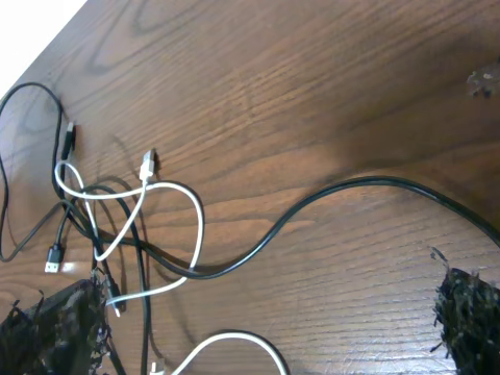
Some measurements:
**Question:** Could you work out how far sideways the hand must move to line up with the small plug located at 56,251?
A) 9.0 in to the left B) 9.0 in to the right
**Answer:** A

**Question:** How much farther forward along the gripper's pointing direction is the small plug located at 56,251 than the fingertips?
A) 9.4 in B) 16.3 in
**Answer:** A

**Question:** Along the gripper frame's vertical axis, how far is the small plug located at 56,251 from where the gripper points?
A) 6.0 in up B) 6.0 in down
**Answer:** B

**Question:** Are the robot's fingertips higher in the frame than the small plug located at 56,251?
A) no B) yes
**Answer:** A

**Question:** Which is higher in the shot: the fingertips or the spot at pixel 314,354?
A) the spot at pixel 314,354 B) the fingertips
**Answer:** B

